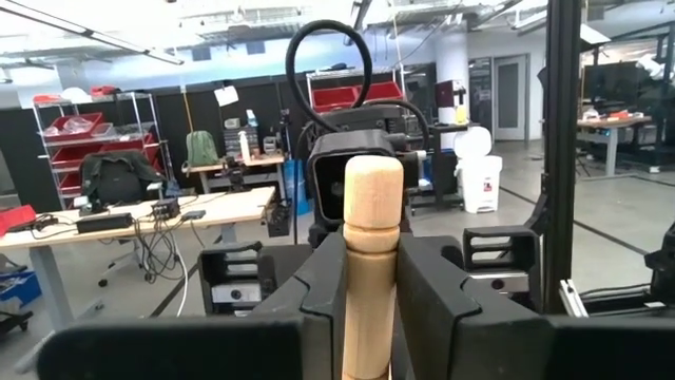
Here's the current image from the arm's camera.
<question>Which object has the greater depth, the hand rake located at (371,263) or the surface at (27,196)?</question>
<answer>the surface at (27,196)</answer>
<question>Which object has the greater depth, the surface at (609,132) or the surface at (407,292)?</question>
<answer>the surface at (609,132)</answer>
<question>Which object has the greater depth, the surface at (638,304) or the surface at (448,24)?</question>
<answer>the surface at (448,24)</answer>
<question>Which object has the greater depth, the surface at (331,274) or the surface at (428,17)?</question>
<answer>the surface at (428,17)</answer>
